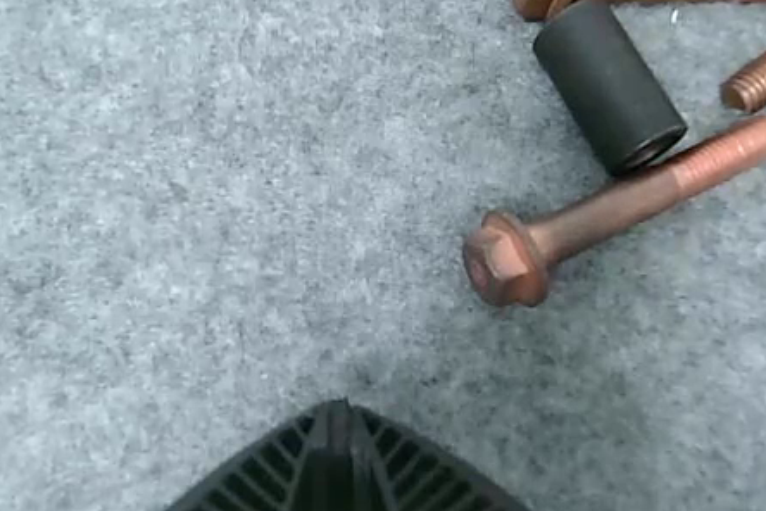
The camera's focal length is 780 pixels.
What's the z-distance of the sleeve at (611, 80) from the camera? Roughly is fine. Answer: 16 cm
